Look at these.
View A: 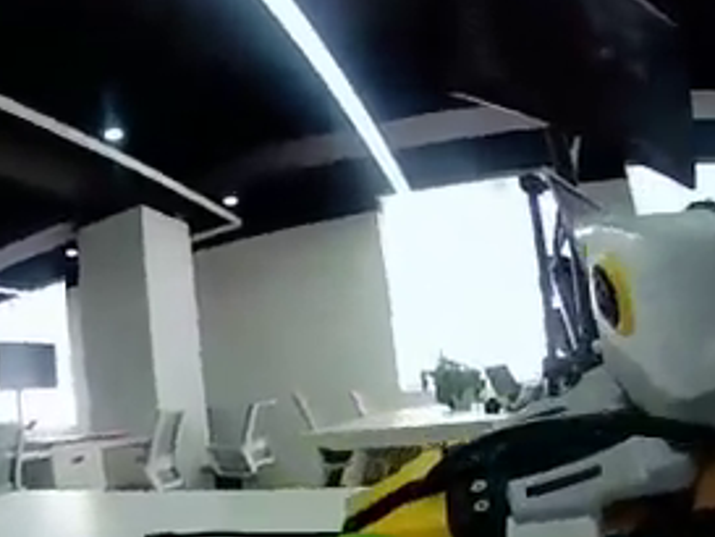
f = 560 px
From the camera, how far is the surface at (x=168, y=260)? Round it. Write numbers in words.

Four hundred forty-six centimetres

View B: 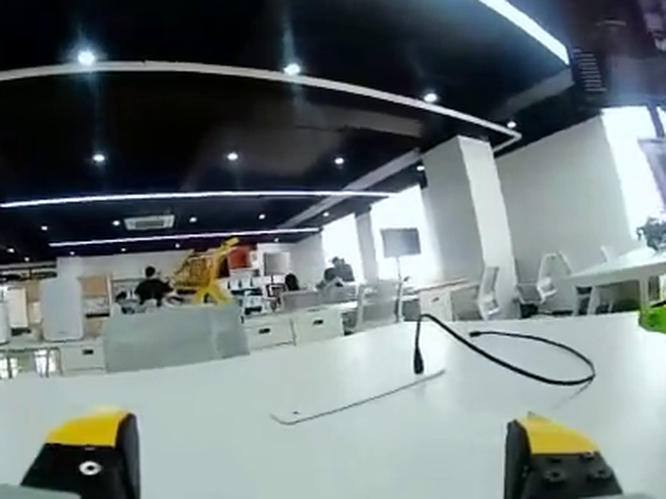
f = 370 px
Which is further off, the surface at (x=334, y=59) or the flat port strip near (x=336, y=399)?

The surface at (x=334, y=59)

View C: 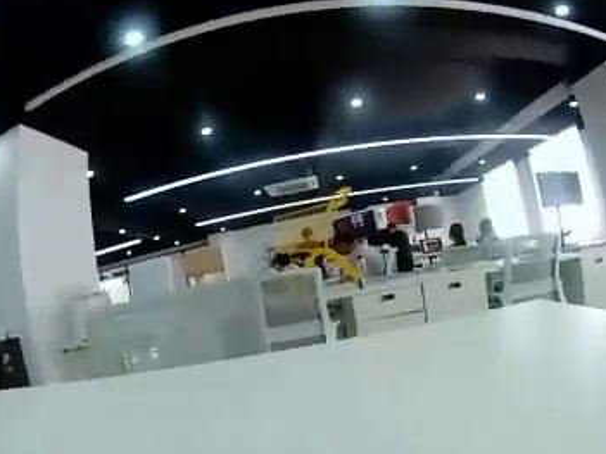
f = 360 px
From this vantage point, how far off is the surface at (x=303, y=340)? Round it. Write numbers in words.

One hundred ninety-six centimetres

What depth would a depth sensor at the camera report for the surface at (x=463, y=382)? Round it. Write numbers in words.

Thirty-three centimetres

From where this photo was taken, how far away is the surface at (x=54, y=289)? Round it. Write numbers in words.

Two hundred thirty-eight centimetres

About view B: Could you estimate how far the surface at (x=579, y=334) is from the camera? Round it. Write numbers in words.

Sixty centimetres

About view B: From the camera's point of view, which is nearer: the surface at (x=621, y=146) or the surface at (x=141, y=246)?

The surface at (x=621, y=146)

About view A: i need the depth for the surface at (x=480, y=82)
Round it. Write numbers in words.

Sixty-nine centimetres

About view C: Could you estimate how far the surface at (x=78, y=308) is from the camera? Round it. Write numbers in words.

Two hundred fourteen centimetres

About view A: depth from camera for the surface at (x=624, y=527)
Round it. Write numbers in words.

Sixteen centimetres

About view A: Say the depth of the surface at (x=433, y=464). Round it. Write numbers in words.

Twenty-two centimetres

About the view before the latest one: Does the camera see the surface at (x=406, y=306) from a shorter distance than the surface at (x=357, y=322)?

No

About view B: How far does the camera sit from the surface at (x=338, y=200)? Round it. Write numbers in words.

Six hundred thirty-four centimetres

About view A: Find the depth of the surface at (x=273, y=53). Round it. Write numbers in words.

Three hundred twenty-three centimetres

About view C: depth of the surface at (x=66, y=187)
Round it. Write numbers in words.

Two hundred eighty centimetres

